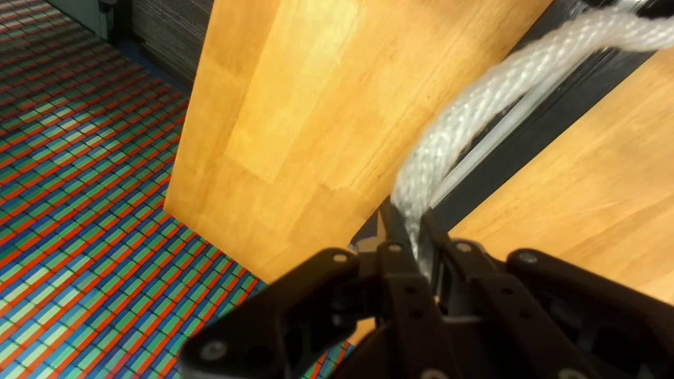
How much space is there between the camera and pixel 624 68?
24.8cm

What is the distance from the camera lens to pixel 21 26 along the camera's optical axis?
1.177 meters

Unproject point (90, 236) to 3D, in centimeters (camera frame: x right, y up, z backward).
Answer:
(-56.9, -10.1, -88.6)

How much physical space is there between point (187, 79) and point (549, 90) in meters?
1.363

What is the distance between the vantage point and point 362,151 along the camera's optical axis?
1.424ft

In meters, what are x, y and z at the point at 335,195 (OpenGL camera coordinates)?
(-0.005, -0.004, -0.489)

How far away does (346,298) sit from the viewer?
0.393ft

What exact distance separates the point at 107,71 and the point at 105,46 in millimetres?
126

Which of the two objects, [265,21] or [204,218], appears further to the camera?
[204,218]

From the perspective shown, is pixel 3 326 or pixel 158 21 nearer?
pixel 3 326

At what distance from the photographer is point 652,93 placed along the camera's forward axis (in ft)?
0.974

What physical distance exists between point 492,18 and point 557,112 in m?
0.094

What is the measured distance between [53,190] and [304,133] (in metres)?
0.790

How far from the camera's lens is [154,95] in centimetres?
121.6

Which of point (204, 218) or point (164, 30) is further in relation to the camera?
point (164, 30)

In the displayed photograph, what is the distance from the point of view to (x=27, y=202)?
87.8 centimetres

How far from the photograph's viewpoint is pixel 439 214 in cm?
37.2

